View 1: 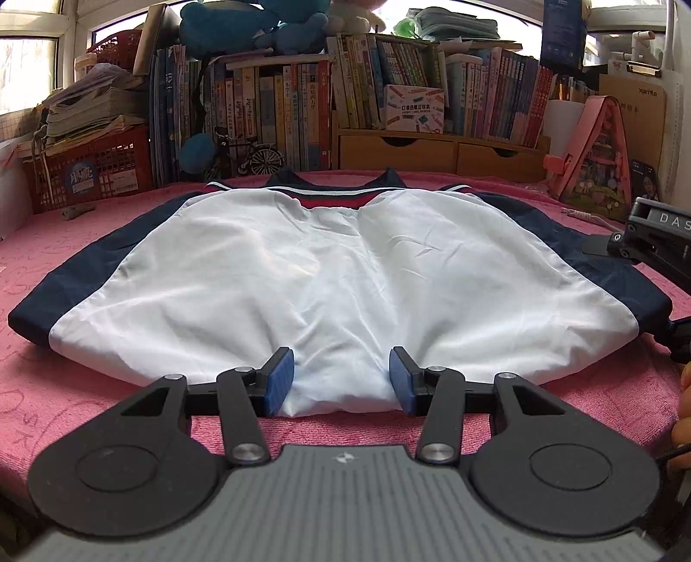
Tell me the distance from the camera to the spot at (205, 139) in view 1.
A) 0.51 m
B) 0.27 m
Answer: A
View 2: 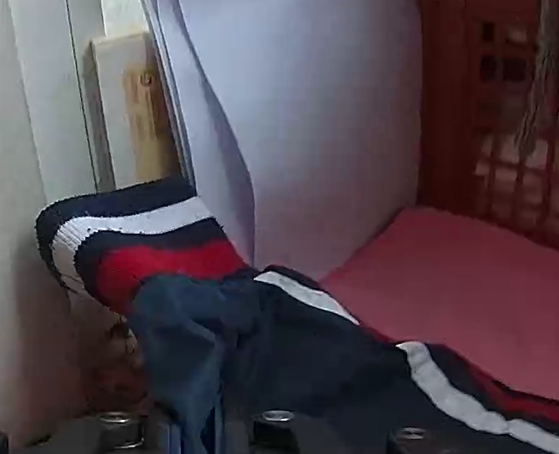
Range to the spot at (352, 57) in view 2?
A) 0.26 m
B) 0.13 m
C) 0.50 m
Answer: A
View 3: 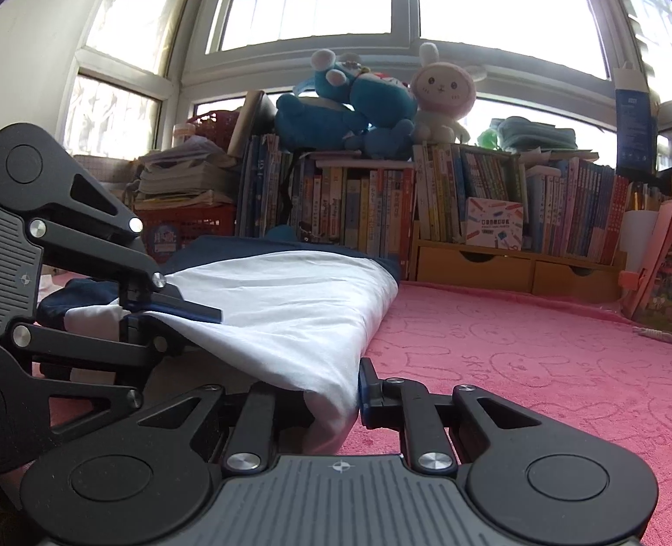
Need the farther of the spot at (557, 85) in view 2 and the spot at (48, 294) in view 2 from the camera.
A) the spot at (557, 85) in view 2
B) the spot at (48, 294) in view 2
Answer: A
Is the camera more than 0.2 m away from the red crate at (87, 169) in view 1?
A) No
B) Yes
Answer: B
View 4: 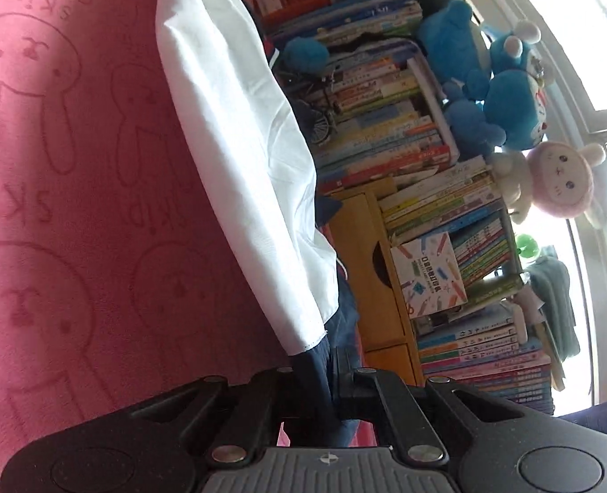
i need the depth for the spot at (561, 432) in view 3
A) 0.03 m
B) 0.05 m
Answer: B
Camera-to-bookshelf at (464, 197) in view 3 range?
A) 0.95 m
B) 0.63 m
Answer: B
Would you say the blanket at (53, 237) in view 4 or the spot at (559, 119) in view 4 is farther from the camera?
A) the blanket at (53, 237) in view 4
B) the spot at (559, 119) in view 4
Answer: B
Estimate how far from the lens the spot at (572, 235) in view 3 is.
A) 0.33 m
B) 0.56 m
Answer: B
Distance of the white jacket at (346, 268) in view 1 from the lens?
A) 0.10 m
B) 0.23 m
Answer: B
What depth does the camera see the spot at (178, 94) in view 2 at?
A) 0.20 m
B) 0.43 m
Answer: A
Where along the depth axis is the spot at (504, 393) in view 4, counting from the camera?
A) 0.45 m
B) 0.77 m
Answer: A
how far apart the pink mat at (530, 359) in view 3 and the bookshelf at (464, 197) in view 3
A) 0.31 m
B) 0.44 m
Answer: B
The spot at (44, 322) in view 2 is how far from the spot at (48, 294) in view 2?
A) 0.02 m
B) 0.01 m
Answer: B
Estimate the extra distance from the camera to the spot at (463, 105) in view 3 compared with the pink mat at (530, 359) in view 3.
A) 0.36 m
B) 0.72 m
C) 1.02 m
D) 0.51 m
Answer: A
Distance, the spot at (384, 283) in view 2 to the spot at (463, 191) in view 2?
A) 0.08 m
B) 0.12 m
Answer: A
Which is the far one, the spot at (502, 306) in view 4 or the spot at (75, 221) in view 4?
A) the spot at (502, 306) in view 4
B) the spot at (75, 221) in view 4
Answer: A
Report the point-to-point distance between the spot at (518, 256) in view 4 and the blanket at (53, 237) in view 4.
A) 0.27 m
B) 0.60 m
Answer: B
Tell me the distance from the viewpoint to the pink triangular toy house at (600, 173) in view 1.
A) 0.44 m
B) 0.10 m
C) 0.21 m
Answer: A
